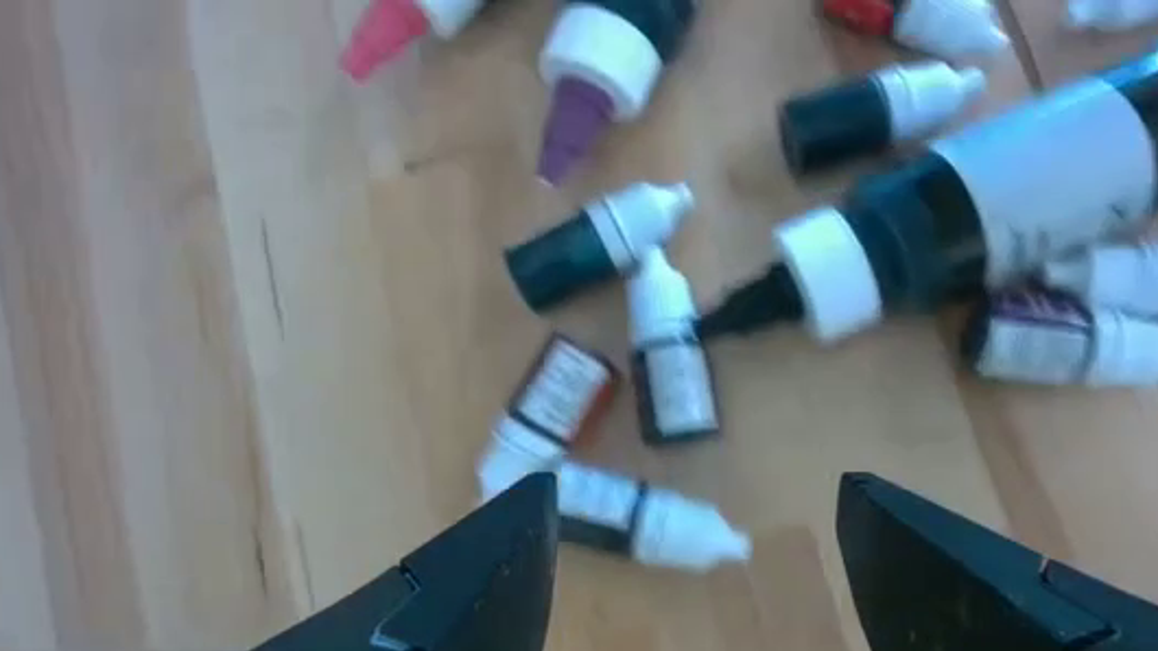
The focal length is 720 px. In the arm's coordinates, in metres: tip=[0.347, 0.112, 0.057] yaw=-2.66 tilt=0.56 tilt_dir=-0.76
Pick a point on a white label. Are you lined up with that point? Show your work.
White label: at (1023, 186)
Going straight down, the gripper lands at: (744, 513)
Offset right in the picture ≈ 0.060 m
Offset up in the picture ≈ 0.065 m
Picture right, in the arm's axes = (cos(yaw), sin(yaw)) = (cos(-2.66), sin(-2.66)) = (-0.886, -0.463)
Picture up, in the arm's axes = (-sin(yaw), cos(yaw)) = (0.463, -0.886)
Move = offset right · picture right + offset up · picture up = 0.060 · (-0.886, -0.463) + 0.065 · (0.463, -0.886) = (-0.023, -0.085) m
New position = tip + move = (0.347, 0.112) + (-0.023, -0.085) = (0.324, 0.027) m
Length of the move = √((-0.023)² + (-0.085)²) = 0.088 m
Lined up (within 0.02 m)? 0.088 ≥ 0.02, so no
